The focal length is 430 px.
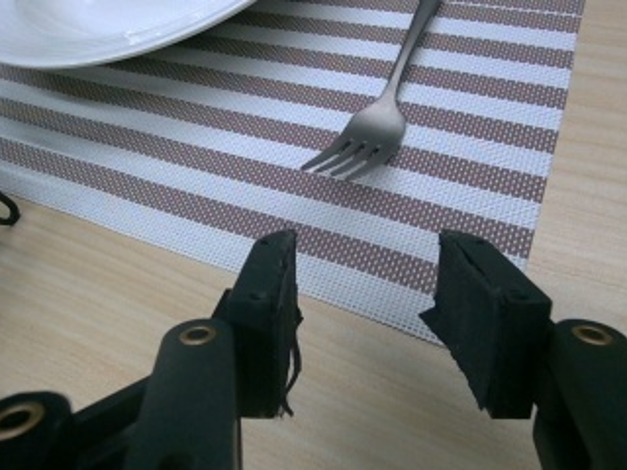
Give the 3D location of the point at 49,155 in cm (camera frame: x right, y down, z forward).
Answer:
(-12.5, -3.8, 20.6)

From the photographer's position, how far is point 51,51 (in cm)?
18.9

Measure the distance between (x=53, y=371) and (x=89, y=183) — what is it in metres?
0.082

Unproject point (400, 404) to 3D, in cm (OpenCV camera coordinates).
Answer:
(2.6, 5.1, 12.6)

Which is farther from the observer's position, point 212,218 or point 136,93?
point 136,93

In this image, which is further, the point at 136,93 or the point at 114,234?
the point at 136,93

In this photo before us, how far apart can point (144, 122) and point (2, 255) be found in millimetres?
83

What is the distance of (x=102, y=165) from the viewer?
196 millimetres

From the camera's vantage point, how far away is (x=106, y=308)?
0.161 meters

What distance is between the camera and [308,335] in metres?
0.141

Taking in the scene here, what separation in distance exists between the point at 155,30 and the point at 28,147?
3.59 inches

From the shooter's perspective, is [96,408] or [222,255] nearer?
[96,408]

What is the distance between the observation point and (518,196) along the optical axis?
150mm

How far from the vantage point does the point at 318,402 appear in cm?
13.1

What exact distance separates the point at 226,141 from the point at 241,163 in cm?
1.5

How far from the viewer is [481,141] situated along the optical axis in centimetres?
16.3

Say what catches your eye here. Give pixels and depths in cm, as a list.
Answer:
- satin-finish metal fork (377,122): 17.4 cm

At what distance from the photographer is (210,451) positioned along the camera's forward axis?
0.155 ft
